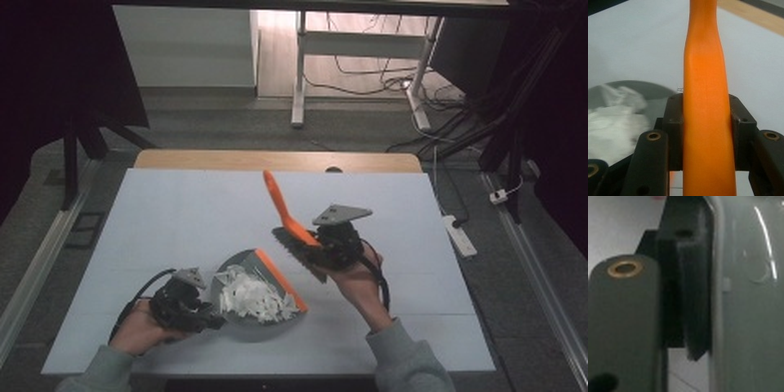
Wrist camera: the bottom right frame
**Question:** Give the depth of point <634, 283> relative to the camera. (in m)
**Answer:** 0.074

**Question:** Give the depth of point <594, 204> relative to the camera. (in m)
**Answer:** 0.115

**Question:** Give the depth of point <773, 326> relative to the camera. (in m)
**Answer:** 0.085

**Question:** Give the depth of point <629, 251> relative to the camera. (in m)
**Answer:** 0.115

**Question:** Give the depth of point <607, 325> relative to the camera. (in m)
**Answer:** 0.065

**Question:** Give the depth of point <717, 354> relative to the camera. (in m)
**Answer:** 0.084

